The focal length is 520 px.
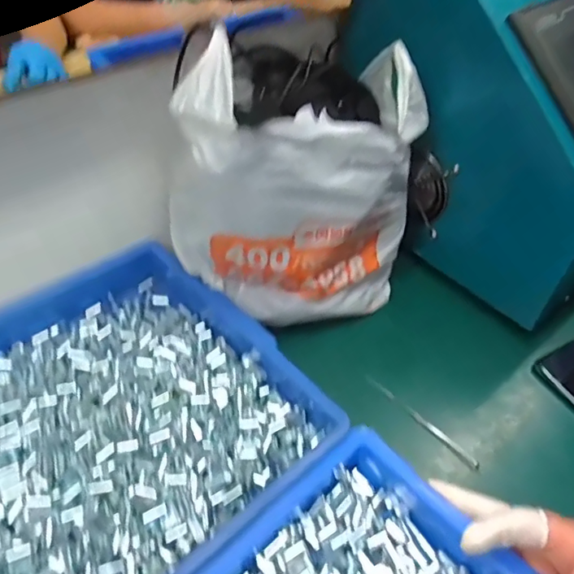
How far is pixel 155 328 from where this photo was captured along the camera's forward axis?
0.497 metres

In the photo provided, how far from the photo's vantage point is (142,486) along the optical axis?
1.228 ft

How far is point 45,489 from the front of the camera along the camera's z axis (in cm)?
37.4

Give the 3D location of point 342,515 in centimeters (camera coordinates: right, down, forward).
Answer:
(4.2, 17.1, 38.6)

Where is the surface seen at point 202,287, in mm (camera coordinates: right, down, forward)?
(-81, 0, 497)

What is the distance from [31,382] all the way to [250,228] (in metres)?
0.233

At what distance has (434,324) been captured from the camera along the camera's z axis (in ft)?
1.758

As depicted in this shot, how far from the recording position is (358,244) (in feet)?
1.565

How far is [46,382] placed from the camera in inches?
17.69

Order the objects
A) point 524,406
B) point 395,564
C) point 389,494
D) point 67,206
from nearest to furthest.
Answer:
point 395,564, point 389,494, point 524,406, point 67,206

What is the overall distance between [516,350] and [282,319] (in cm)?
23.3

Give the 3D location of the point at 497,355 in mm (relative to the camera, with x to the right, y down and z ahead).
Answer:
(206, 67, 506)

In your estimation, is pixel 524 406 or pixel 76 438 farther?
pixel 524 406

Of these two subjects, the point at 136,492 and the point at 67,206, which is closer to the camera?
the point at 136,492

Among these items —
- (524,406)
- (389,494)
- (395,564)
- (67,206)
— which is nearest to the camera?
(395,564)

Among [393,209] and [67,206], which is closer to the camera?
[393,209]

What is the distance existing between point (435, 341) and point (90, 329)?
1.122 ft

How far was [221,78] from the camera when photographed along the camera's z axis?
1.263 ft

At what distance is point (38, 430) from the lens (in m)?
0.411

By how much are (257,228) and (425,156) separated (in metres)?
0.205

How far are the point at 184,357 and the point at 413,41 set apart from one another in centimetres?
36.7

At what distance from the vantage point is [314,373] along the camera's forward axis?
0.553m

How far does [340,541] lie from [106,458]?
18.2 centimetres
